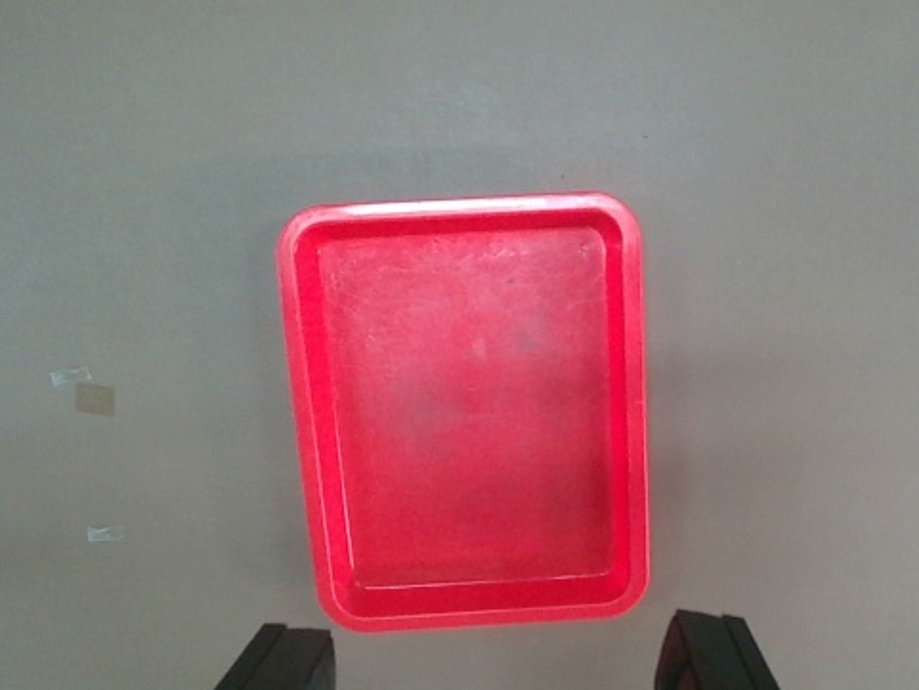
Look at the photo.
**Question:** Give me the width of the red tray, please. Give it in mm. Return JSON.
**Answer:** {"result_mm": 260}

